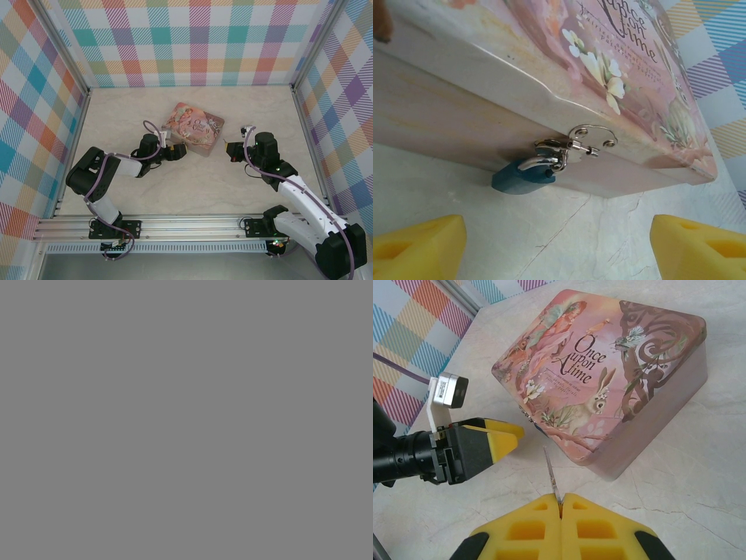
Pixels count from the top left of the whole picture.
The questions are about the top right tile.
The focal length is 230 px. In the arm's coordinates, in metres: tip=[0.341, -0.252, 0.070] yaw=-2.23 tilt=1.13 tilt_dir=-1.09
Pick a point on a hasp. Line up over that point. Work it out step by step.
Hasp: at (591, 137)
Going straight down, the gripper lands at: (495, 238)
Error right in the picture: about -0.004 m
Error up in the picture: about 0.030 m
Picture right, in the arm's axes = (cos(yaw), sin(yaw)) = (cos(-2.23), sin(-2.23)) = (-0.612, -0.790)
Picture up, in the arm's axes = (-sin(yaw), cos(yaw)) = (0.790, -0.612)
Move = error right * picture right + error up * picture up = -0.004 * (-0.612, -0.790) + 0.030 * (0.790, -0.612) = (0.026, -0.015) m
New position = tip + move = (0.341, -0.252) + (0.026, -0.015) = (0.367, -0.267) m
Distance to move = sqrt(0.026^2 + (-0.015)^2) = 0.030 m
Lined up before moving (within 0.02 m)? 0.030 >= 0.02, so no
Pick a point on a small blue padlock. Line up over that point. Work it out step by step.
Small blue padlock: at (521, 178)
Going straight down, the gripper lands at: (495, 238)
Error right in the picture: about -0.008 m (measured in the arm's xy plane; from this camera angle, the point appears right of the landing spot)
Error up in the picture: about 0.024 m
Picture right, in the arm's axes = (cos(yaw), sin(yaw)) = (cos(-2.23), sin(-2.23)) = (-0.612, -0.790)
Picture up, in the arm's axes = (-sin(yaw), cos(yaw)) = (0.790, -0.612)
Move = error right * picture right + error up * picture up = -0.008 * (-0.612, -0.790) + 0.024 * (0.790, -0.612) = (0.024, -0.008) m
New position = tip + move = (0.341, -0.252) + (0.024, -0.008) = (0.365, -0.260) m
Distance to move = sqrt(0.024^2 + (-0.008)^2) = 0.025 m
Lined up before moving (within 0.02 m)? 0.025 >= 0.02, so no
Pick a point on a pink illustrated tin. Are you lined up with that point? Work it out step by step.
Pink illustrated tin: at (489, 111)
Going straight down, the gripper lands at: (495, 238)
Error right in the picture: about -0.040 m
Error up in the picture: about 0.034 m
Picture right, in the arm's axes = (cos(yaw), sin(yaw)) = (cos(-2.23), sin(-2.23)) = (-0.612, -0.790)
Picture up, in the arm's axes = (-sin(yaw), cos(yaw)) = (0.790, -0.612)
Move = error right * picture right + error up * picture up = -0.040 * (-0.612, -0.790) + 0.034 * (0.790, -0.612) = (0.051, 0.011) m
New position = tip + move = (0.341, -0.252) + (0.051, 0.011) = (0.392, -0.241) m
Distance to move = sqrt(0.051^2 + 0.011^2) = 0.052 m
Lined up (within 0.02 m)? 0.052 >= 0.02, so no
